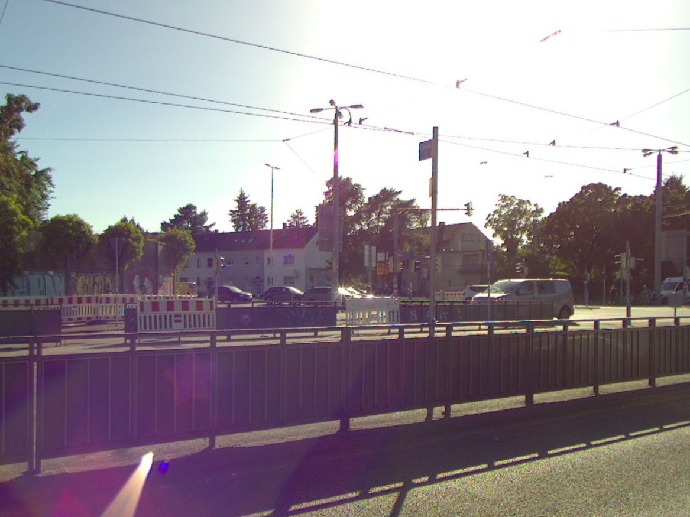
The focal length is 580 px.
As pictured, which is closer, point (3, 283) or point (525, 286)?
point (3, 283)

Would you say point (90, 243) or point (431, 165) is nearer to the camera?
point (431, 165)

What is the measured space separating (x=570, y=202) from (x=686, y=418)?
7036 cm

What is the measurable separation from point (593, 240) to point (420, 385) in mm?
72223

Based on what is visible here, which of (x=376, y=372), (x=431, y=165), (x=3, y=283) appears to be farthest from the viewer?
(x=3, y=283)

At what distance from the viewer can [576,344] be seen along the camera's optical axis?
8223mm

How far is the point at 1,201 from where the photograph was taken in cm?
2004

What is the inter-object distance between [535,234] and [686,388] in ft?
256

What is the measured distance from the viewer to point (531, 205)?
3130 inches

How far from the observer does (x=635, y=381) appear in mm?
8957

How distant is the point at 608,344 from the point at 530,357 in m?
1.82

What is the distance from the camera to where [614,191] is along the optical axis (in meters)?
84.2

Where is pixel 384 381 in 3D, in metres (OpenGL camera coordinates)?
(0.38, -1.23, -6.06)

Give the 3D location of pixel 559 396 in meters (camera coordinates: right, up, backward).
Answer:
(2.58, -1.65, -7.51)

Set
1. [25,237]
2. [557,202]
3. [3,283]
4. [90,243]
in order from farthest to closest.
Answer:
[557,202] → [25,237] → [90,243] → [3,283]

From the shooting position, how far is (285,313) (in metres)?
16.6

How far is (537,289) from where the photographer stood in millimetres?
27202

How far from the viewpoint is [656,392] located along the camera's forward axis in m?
8.52

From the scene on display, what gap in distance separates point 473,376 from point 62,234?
19.4 metres

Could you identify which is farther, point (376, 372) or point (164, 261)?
point (164, 261)

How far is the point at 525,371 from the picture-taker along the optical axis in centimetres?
743

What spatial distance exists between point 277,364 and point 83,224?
2009 cm

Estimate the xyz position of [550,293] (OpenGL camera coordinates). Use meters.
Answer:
(9.02, -1.56, -27.50)
